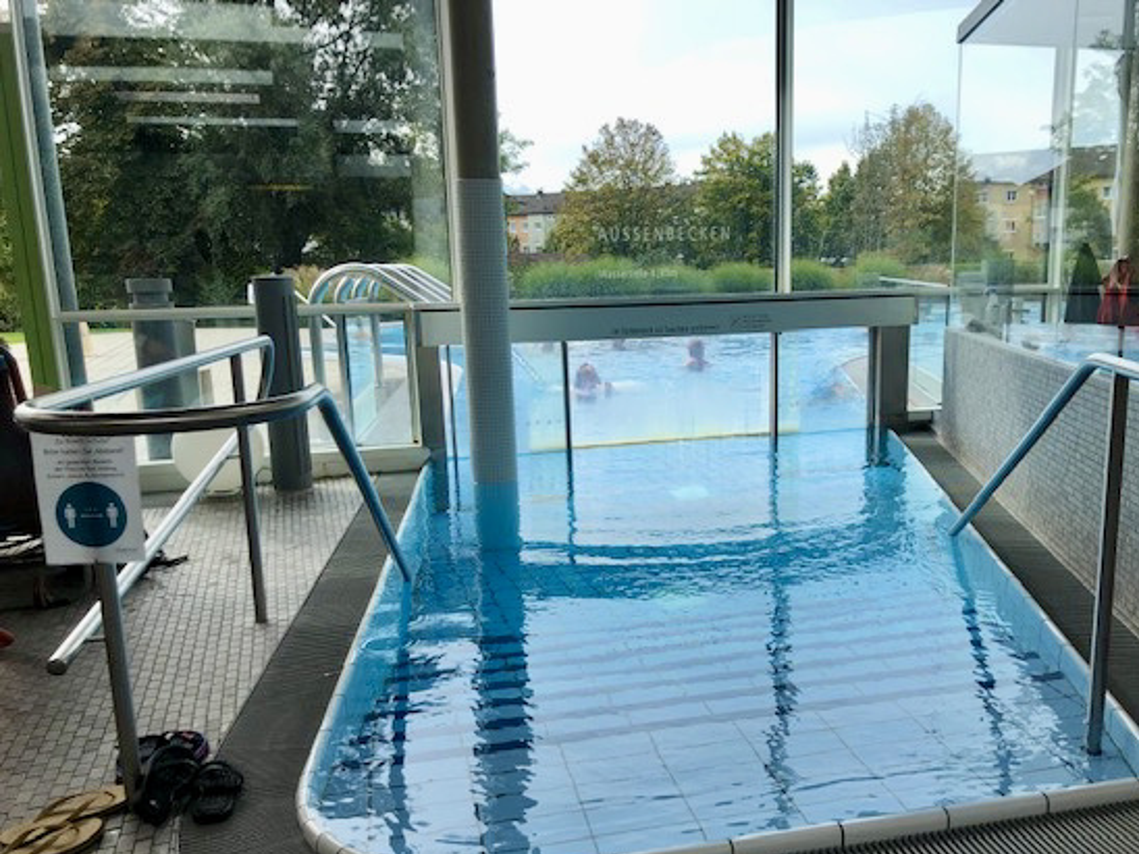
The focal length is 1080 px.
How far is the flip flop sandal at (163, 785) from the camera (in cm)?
269.5
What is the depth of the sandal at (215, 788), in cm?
266.7
